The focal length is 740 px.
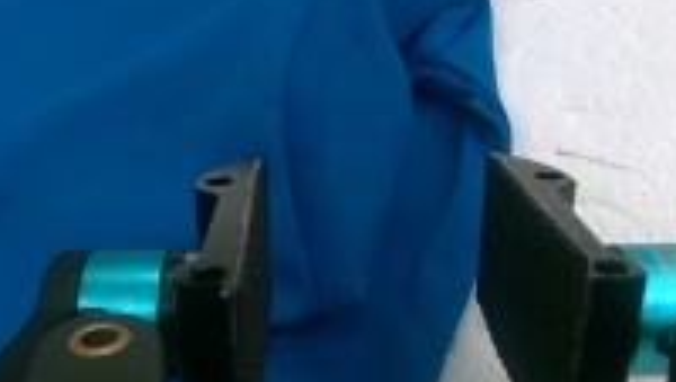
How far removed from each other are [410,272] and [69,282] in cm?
6.2

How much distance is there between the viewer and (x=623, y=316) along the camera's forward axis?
0.08 metres

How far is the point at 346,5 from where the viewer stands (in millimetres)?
149

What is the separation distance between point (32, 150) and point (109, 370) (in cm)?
11.7

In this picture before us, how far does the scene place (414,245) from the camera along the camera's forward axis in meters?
0.13

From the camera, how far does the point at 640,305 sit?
7.7 cm

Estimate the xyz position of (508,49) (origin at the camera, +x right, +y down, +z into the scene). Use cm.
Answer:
(3.6, -3.0, 16.1)

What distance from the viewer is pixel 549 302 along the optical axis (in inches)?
3.43

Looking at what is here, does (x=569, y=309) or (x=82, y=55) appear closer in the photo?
(x=569, y=309)

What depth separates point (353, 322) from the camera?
0.409 feet

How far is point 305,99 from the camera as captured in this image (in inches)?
5.64

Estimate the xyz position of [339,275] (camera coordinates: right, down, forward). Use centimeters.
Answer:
(0.0, 1.5, 12.8)

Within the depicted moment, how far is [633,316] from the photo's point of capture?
7.8cm

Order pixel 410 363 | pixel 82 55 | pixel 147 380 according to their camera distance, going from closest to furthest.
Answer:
1. pixel 147 380
2. pixel 410 363
3. pixel 82 55

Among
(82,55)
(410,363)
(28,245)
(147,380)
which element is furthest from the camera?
(82,55)

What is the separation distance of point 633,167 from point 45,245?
0.12 m

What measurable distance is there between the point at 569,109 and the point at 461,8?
33mm

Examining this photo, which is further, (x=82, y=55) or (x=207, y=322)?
(x=82, y=55)

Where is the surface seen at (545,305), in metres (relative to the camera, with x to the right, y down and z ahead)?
(0.025, 0.014, 0.088)

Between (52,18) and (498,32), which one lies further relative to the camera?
(52,18)

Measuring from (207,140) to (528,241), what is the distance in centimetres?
8.2

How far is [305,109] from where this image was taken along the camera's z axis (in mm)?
143
